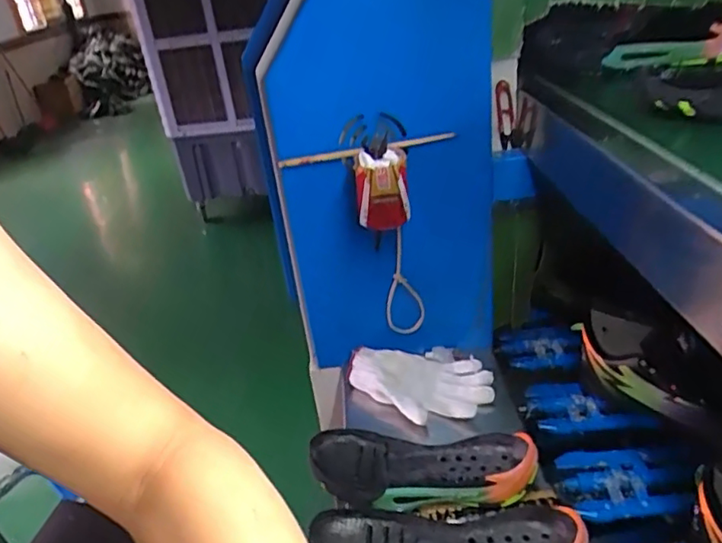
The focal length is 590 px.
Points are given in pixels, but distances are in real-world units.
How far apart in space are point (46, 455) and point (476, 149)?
25.98 inches

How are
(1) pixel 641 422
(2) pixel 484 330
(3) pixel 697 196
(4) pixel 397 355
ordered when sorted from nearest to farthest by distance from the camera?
(3) pixel 697 196, (1) pixel 641 422, (4) pixel 397 355, (2) pixel 484 330

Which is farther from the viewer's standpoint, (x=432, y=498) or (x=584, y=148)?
(x=432, y=498)

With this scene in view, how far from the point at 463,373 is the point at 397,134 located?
34.9 centimetres

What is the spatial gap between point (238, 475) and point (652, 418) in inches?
25.19

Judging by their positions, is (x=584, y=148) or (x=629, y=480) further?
(x=629, y=480)

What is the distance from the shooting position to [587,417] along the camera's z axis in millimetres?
808

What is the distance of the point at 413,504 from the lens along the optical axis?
2.140ft

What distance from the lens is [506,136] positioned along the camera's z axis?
31.09 inches

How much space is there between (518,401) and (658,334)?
0.699 ft

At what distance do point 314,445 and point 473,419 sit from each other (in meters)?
0.212

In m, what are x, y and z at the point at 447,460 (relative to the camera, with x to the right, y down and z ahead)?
(0.103, 0.225, 0.701)

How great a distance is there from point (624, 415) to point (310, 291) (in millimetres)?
470

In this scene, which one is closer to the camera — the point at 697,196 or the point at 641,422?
the point at 697,196

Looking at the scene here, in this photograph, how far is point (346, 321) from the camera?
901 mm

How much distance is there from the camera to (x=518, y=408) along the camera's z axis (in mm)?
830

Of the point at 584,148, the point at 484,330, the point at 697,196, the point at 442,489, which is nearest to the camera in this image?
the point at 697,196

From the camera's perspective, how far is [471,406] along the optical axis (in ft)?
2.570

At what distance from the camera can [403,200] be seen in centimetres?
71.8

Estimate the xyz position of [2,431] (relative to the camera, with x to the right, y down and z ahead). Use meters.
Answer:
(-0.160, 0.071, 0.262)

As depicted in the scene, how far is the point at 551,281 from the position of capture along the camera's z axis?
3.064ft

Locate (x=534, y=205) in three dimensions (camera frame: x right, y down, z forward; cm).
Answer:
(23.7, -9.0, 80.5)

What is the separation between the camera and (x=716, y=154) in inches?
23.65
